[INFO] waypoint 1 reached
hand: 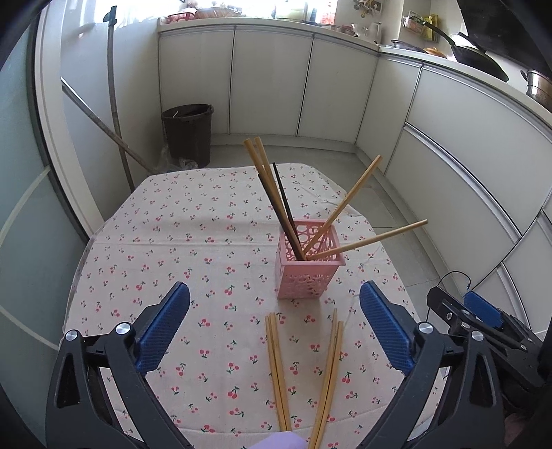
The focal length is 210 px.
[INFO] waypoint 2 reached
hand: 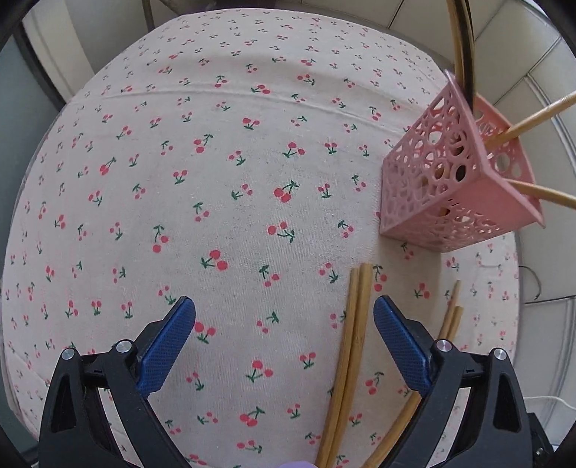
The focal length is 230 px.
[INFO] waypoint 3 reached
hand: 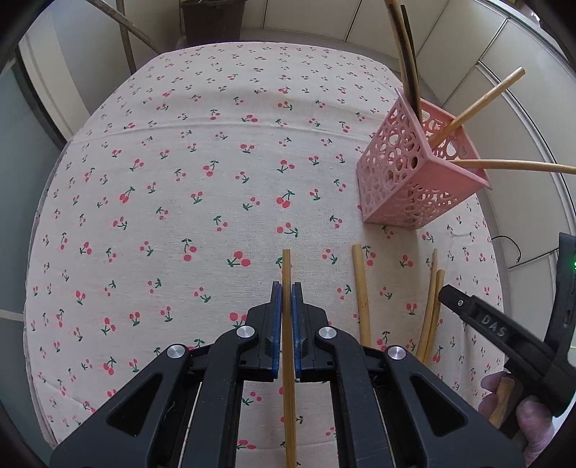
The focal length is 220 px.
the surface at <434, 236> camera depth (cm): 20.7
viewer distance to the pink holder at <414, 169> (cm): 12.0
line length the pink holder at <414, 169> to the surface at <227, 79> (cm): 25.5
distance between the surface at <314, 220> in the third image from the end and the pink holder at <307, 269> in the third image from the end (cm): 7.5
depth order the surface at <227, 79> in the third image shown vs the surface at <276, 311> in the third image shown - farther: surface at <227, 79> in the third image shown
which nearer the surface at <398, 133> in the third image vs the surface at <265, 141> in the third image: surface at <398, 133> in the third image
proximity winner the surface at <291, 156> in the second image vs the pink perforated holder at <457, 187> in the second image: pink perforated holder at <457, 187> in the second image
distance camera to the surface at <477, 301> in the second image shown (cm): 15.7
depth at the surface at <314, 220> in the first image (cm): 29.2
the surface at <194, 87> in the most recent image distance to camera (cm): 22.2
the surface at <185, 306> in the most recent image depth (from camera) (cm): 14.7
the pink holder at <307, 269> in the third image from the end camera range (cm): 25.1
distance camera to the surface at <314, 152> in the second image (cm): 16.7
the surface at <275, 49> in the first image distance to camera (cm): 80.6
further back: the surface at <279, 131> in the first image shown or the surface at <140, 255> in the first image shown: surface at <279, 131> in the first image shown
